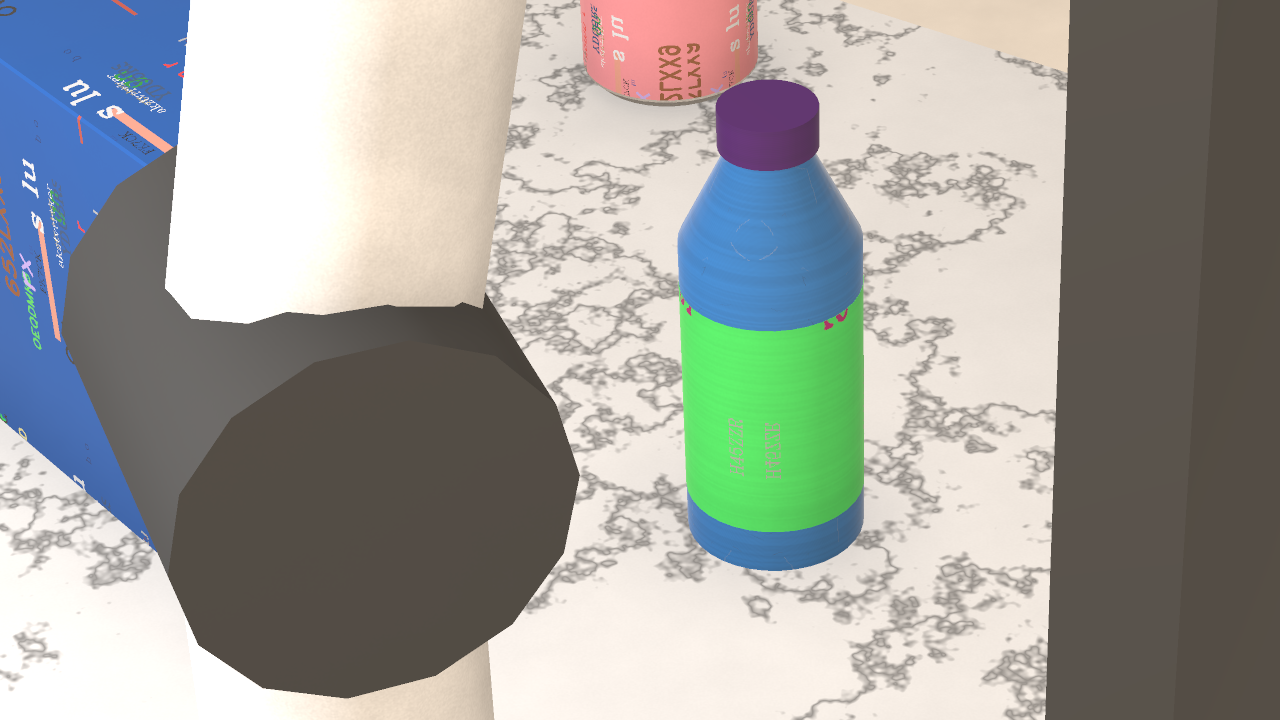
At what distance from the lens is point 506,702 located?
40.82 inches

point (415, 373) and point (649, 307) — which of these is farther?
point (649, 307)

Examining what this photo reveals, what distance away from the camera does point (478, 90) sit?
777 millimetres

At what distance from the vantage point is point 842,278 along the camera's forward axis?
1.033 metres

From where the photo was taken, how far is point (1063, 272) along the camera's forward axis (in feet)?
1.486

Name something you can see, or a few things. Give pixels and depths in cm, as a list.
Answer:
- bottle [772,340]: 103.4 cm

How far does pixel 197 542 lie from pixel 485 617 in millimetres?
78

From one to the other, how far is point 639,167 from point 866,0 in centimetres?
175.3

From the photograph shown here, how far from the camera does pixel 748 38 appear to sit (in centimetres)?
131.5

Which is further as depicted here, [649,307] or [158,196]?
[649,307]

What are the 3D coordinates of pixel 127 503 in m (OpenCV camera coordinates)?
(-0.160, 0.045, 1.105)

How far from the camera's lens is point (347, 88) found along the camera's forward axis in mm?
762

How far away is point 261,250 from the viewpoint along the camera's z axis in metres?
0.786

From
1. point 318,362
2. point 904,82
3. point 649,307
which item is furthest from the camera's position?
point 904,82

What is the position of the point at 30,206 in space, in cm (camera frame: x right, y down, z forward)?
(-18.5, -4.7, 107.4)

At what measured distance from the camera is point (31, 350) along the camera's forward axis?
3.671 ft

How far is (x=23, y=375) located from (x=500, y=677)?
0.655ft

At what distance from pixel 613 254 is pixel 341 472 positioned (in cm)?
44.8
